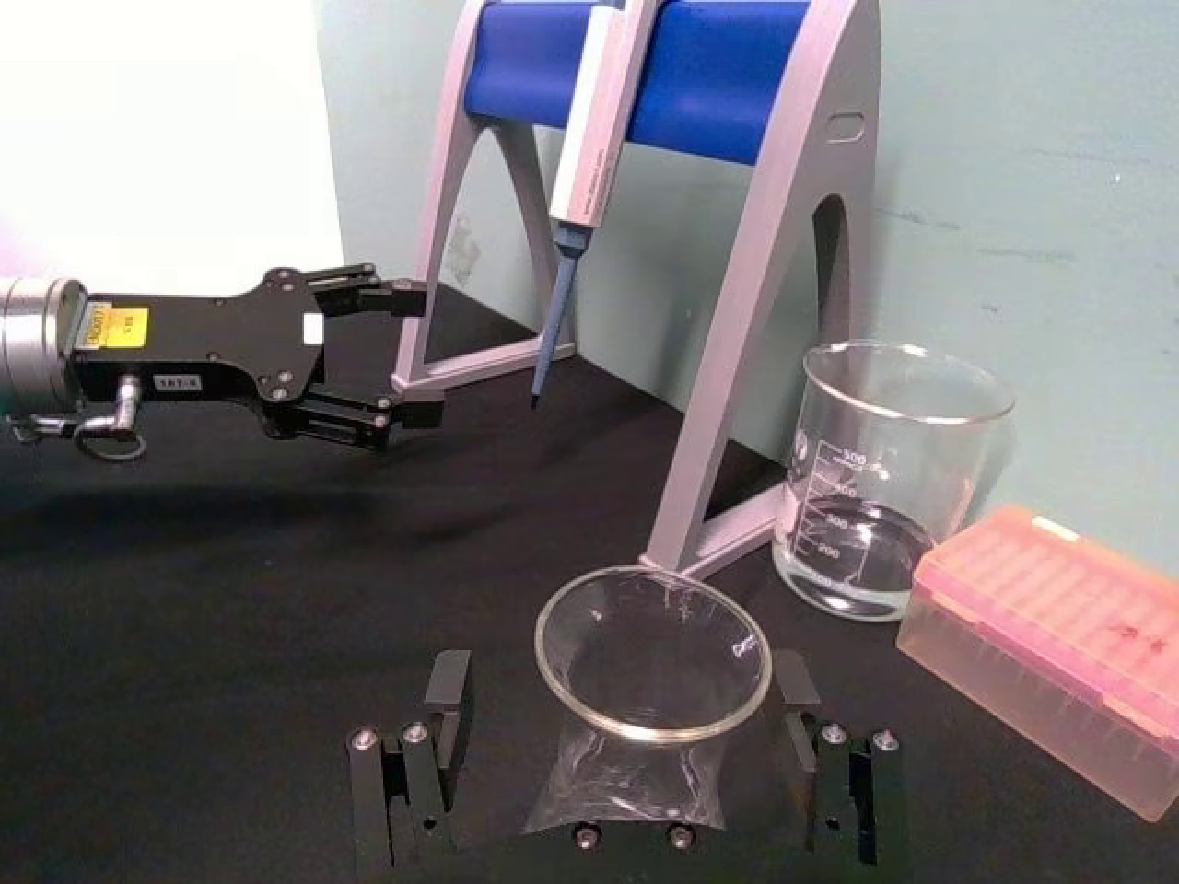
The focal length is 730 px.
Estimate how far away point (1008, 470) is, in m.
0.38
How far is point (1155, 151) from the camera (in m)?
0.29
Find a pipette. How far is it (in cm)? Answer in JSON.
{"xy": [619, 28], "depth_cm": 34.6}
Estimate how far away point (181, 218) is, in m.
0.90
